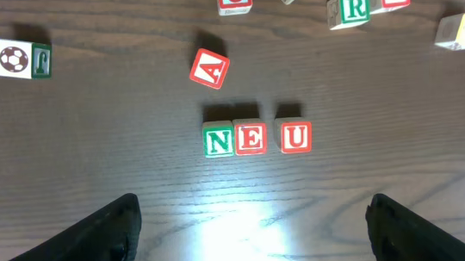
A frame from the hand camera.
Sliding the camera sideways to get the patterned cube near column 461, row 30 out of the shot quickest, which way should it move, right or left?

left

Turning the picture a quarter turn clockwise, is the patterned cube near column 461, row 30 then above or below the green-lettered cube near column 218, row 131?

below

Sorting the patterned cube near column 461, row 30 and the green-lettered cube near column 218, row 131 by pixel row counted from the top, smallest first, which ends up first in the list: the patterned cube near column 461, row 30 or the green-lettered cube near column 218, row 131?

the patterned cube

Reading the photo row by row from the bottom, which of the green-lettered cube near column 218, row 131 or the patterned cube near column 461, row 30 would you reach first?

the green-lettered cube

